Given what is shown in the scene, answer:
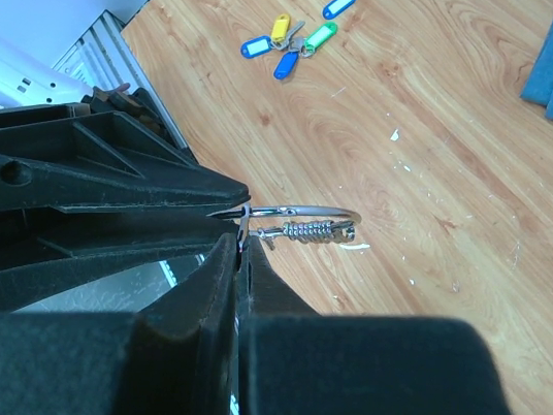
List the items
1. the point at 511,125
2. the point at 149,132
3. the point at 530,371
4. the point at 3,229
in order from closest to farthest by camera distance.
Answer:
the point at 3,229
the point at 149,132
the point at 530,371
the point at 511,125

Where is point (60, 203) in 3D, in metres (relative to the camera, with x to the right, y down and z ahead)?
(-0.075, -0.001, 0.135)

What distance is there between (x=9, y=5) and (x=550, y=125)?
79.2 cm

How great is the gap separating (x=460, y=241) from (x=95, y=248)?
0.385 meters

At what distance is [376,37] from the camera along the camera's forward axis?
19.76 inches

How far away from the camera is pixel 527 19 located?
17.13 inches

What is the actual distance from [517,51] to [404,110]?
0.420 ft

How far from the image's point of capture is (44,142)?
0.153 m

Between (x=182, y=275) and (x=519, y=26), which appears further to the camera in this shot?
(x=182, y=275)

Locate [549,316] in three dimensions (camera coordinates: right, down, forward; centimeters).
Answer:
(25.6, 10.2, 38.9)

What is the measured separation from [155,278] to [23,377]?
575 mm

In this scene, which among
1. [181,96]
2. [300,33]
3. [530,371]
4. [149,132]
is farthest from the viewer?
[181,96]

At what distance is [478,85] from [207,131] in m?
0.353

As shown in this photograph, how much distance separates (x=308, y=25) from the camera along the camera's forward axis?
54.4cm

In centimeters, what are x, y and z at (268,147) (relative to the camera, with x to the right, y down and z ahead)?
(-1.1, -8.1, 53.9)

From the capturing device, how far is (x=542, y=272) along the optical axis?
397 mm

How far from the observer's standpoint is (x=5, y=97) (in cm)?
42.5

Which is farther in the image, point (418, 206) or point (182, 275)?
point (182, 275)

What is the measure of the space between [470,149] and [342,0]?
258 mm

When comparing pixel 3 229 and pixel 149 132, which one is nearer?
pixel 3 229

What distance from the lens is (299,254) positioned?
1.633ft

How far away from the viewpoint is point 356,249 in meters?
0.471

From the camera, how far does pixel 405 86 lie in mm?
477
